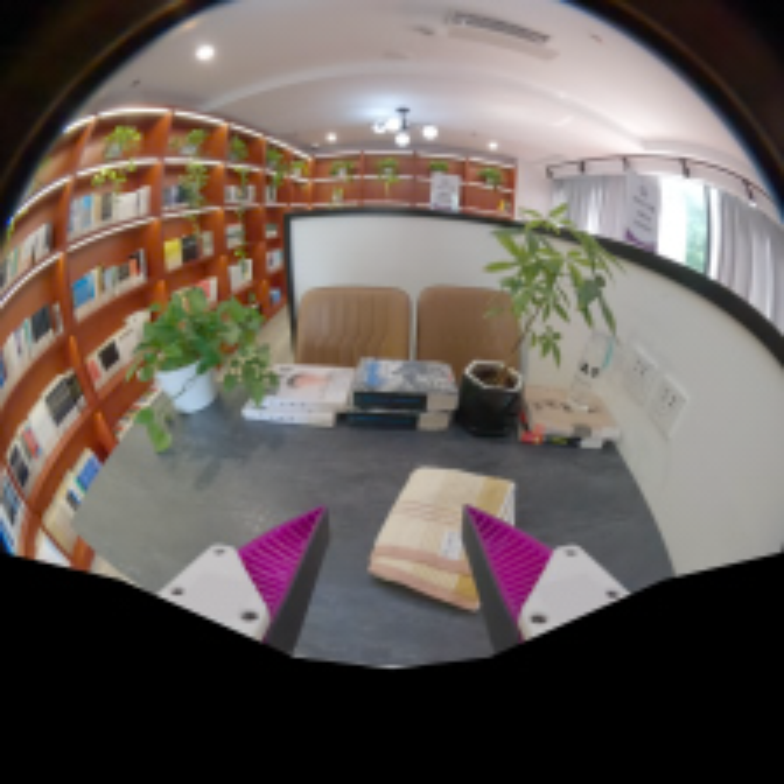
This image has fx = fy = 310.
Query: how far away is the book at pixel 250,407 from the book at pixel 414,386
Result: 36.0 cm
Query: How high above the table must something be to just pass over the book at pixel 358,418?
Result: 2.9 cm
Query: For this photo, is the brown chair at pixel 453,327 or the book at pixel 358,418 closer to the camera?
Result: The book
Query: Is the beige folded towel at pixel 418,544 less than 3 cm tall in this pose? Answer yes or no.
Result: No
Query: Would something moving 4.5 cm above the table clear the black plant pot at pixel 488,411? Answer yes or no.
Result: No
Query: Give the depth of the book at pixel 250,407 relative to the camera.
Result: 62.3 cm
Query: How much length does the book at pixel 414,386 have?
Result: 20.2 cm
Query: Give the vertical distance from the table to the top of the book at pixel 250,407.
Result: 2.1 cm
